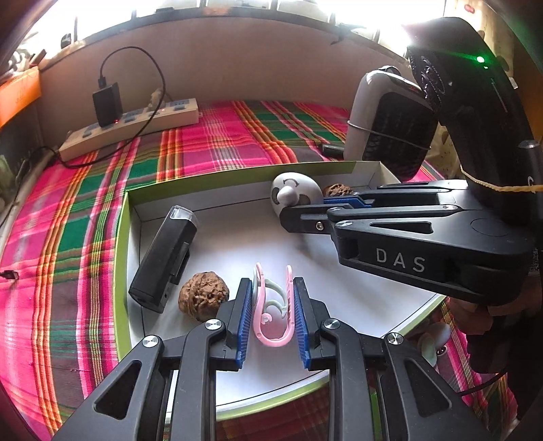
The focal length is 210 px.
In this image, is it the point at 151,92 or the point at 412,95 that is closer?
the point at 412,95

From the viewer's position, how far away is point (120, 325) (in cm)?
7.4

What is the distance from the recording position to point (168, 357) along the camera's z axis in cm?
6.0

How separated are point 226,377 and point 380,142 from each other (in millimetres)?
250

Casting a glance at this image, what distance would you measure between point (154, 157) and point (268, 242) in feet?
0.583

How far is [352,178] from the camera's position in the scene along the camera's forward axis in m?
0.201

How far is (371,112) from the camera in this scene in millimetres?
173

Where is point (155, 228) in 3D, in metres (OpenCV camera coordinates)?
(-0.092, -0.002, 0.148)

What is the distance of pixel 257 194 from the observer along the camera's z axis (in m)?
0.175

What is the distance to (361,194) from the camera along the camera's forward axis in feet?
0.444

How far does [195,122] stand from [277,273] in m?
0.271

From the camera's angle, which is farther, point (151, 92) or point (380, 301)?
point (151, 92)

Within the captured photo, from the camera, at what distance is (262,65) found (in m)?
0.332

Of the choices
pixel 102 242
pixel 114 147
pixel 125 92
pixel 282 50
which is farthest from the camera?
pixel 282 50

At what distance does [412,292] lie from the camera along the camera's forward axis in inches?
5.53

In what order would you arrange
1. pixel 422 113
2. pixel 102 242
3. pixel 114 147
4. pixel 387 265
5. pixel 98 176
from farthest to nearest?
1. pixel 114 147
2. pixel 98 176
3. pixel 422 113
4. pixel 102 242
5. pixel 387 265

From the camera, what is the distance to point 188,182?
0.141m

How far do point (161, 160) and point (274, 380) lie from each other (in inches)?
9.39

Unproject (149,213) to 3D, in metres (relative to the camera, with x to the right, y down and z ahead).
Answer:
(-0.097, -0.014, 0.146)

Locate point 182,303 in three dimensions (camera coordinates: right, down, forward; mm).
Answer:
(-47, 38, 99)

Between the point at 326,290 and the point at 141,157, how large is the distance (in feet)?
0.826

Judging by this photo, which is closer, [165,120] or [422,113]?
[422,113]

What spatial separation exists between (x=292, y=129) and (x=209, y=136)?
0.131 meters
